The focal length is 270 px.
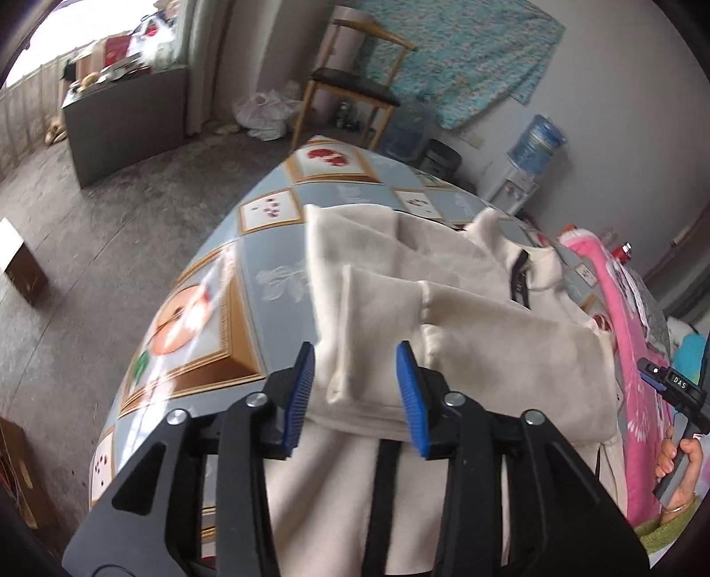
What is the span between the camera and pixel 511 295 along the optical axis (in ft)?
1.012

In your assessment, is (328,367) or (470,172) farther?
(470,172)

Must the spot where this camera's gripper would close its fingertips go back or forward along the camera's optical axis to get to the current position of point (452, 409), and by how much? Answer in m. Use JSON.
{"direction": "back", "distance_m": 0.060}

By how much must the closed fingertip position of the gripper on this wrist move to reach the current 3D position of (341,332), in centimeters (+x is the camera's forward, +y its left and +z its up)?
(5.3, 1.0, 0.1)

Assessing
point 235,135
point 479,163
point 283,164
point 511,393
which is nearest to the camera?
point 511,393

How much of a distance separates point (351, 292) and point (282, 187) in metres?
0.175

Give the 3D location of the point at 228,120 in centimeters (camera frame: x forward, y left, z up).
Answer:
(120.1, 71.3, 90.2)

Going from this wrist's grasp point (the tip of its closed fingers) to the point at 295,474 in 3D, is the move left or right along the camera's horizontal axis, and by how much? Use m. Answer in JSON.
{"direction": "left", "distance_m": 0.035}

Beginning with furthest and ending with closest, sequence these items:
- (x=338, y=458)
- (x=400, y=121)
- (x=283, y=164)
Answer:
(x=400, y=121) → (x=283, y=164) → (x=338, y=458)

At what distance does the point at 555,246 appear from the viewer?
50.8cm

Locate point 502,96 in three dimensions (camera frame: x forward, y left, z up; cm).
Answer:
(124.4, -92.0, 117.4)

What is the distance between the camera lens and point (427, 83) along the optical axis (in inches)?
52.53

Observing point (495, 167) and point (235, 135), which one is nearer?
point (235, 135)

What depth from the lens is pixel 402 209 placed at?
1.129 feet

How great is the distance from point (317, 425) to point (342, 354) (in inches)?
1.95

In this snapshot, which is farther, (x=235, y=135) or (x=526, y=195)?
(x=526, y=195)

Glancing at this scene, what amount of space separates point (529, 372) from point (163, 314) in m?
0.356

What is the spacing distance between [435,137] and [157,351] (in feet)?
6.110

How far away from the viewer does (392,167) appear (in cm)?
41.3

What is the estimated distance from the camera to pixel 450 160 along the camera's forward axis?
1391 millimetres

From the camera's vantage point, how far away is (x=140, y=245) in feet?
2.160

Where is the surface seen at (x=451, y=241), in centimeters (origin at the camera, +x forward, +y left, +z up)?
(31.3, -11.5, 4.9)

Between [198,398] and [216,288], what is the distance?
90mm

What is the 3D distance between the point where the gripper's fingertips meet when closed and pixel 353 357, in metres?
0.045

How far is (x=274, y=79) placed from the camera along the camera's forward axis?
3.699ft

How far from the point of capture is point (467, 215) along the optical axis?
1.318 ft

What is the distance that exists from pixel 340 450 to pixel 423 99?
1.830 m
